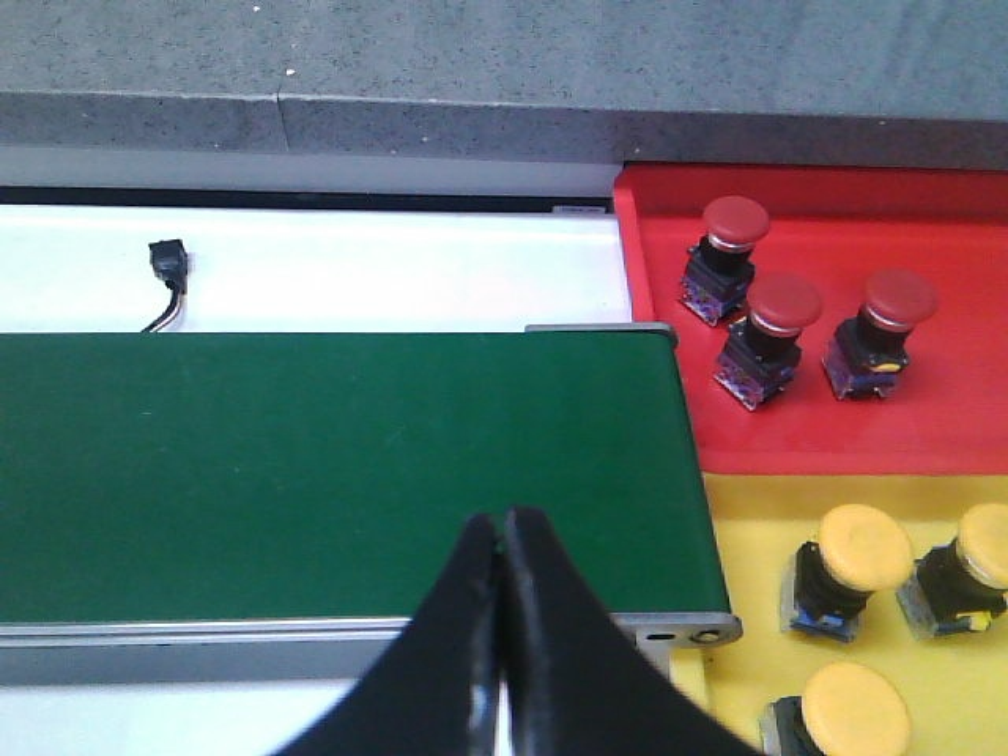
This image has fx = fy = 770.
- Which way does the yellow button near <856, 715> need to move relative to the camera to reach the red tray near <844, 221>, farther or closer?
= farther
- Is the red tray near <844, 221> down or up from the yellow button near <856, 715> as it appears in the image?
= up
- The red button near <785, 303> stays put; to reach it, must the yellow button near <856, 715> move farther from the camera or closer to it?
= farther
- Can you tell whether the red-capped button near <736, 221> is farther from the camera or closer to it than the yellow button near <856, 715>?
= farther
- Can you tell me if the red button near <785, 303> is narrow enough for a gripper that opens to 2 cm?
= no
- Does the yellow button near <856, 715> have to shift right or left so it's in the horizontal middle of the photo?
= left
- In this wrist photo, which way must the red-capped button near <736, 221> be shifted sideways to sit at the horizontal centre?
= left
